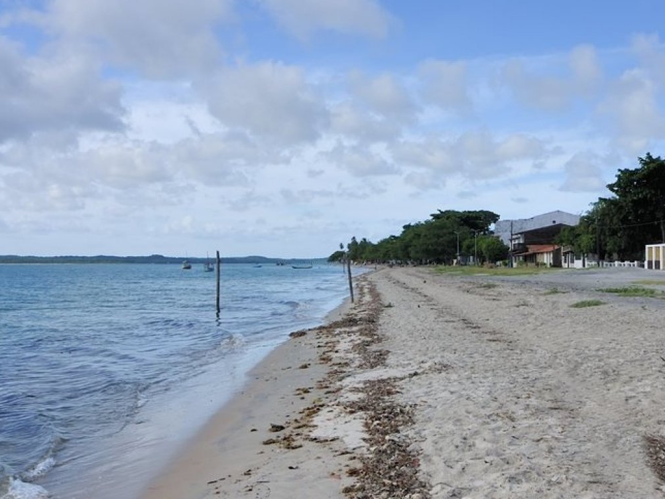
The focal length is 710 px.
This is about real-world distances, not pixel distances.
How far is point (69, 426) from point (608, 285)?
30.3m

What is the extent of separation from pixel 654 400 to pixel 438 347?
7357 mm

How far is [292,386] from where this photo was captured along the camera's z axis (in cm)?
1359

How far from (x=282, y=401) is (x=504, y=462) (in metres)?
6.29

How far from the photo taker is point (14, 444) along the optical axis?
10.9 metres

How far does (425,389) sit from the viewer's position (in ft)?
35.3

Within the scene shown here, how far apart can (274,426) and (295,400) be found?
6.57 ft

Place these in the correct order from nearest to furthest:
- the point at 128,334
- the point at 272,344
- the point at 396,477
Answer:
the point at 396,477 < the point at 272,344 < the point at 128,334

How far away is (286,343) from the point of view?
2189 cm

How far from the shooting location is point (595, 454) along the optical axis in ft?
21.0

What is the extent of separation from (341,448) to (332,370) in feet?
22.7

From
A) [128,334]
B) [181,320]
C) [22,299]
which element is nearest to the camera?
[128,334]

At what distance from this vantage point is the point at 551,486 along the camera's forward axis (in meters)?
5.61

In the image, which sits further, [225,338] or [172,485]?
[225,338]

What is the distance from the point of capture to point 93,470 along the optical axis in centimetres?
919

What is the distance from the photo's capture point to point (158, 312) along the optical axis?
41714mm

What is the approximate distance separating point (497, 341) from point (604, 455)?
9469 mm

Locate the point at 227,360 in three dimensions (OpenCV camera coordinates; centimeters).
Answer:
(-279, 299, 1931)

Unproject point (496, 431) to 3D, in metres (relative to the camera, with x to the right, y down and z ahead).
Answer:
(1.79, 1.99, 7.60)

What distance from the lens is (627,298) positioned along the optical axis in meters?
23.7

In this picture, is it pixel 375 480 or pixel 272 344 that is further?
pixel 272 344

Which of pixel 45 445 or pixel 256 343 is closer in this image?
pixel 45 445

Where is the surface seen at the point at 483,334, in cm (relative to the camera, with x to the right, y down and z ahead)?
(375, 212, 1736)
